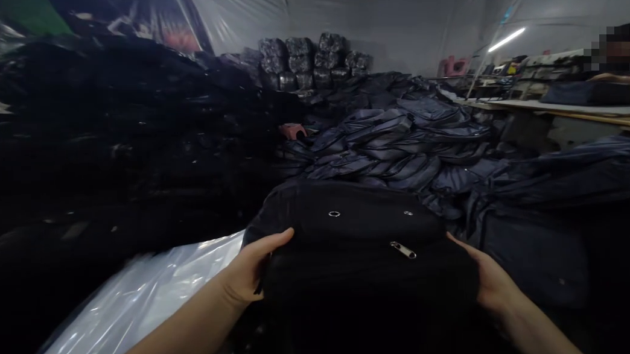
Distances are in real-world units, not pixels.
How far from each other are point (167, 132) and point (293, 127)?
4.544 feet

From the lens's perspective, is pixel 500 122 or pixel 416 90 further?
pixel 416 90

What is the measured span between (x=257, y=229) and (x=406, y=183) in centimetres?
102.4

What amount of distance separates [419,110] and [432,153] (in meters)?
0.417

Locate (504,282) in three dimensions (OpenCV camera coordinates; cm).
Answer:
(23.8, 17.7, 21.6)

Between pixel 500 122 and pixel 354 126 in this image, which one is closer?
pixel 354 126

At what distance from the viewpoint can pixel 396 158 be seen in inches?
48.50

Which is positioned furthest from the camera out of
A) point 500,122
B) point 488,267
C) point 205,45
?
point 205,45

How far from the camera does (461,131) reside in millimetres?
1076

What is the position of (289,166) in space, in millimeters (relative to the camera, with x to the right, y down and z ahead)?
(-207, -121, 1675)

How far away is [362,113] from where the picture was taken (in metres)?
1.508

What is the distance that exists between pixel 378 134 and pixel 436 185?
581 mm

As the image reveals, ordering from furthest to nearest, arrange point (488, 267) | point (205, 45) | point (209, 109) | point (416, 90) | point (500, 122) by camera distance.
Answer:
point (205, 45), point (416, 90), point (500, 122), point (209, 109), point (488, 267)

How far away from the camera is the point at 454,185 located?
40.77 inches

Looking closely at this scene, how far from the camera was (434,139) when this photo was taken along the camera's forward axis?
42.90 inches

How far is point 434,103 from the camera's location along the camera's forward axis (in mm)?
1325

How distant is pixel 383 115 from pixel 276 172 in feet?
3.247

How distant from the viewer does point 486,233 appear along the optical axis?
828mm

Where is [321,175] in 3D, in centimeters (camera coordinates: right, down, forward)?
(5.5, -1.9, 148.5)

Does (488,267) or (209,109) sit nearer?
(488,267)

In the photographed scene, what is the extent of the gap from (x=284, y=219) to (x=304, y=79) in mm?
4597

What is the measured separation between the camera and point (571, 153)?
1.948 feet

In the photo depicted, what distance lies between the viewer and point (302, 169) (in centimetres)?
170.9
